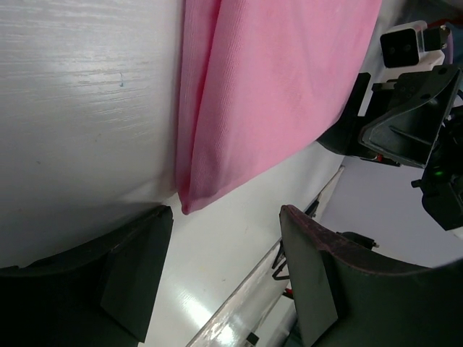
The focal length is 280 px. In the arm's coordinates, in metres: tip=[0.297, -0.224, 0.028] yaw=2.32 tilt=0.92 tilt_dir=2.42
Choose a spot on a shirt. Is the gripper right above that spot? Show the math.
Shirt: pixel (275, 87)
Spot straight below the gripper: (211, 201)
Offset right in the picture ≈ 0.055 m
Offset up in the picture ≈ 0.044 m
Picture right, in the arm's axes = (cos(yaw), sin(yaw)) = (cos(2.32), sin(2.32)) = (-0.681, 0.732)
Picture up, in the arm's axes = (-sin(yaw), cos(yaw)) = (-0.732, -0.681)
Move = offset right × picture right + offset up × picture up = 0.055 × (-0.681, 0.732) + 0.044 × (-0.732, -0.681) = (-0.070, 0.010) m
Target = tip + move = (0.297, -0.224) + (-0.070, 0.010) = (0.227, -0.214) m
Length of the move = √((-0.070)² + 0.010²) = 0.071 m
Lined up (within 0.02 m)? 0.071 ≥ 0.02, so no
